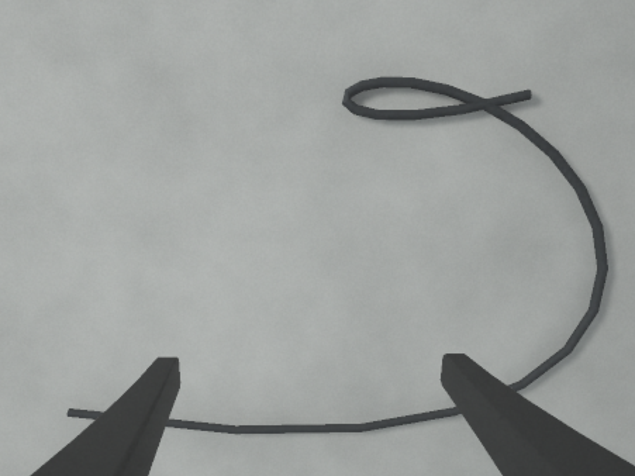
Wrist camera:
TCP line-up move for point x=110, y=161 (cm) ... 7.5 left; 5.2 up
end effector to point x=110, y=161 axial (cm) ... 7.8
